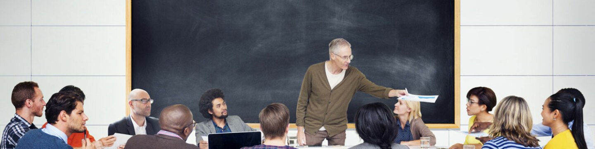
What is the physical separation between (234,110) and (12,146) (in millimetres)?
2299

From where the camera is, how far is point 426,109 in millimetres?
5219

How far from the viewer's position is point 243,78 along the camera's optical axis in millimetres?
5156

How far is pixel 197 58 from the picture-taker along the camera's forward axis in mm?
5156

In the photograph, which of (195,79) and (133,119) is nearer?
(133,119)

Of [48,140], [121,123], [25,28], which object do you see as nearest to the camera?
[48,140]

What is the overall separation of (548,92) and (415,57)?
1395 millimetres

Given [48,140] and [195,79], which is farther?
[195,79]

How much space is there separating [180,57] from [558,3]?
12.5 feet

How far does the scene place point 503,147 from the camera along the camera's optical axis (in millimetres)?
2732

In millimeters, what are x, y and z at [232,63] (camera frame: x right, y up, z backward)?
(-642, 105, -5156)

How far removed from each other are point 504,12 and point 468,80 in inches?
30.0

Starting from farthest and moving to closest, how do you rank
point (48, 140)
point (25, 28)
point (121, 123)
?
point (25, 28), point (121, 123), point (48, 140)

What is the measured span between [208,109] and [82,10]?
2.02 meters

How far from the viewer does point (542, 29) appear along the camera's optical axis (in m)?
5.19

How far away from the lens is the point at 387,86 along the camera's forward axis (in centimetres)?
515

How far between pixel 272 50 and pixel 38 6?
2347 mm

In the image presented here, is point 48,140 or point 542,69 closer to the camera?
point 48,140

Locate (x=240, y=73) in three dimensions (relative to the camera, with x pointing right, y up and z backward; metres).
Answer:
(-0.56, 0.01, -5.16)

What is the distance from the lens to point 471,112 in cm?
402

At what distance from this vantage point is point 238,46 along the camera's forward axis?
5.16 metres

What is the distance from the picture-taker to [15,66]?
16.8ft

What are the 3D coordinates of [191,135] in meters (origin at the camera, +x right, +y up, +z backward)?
(-1.06, -0.61, -5.23)
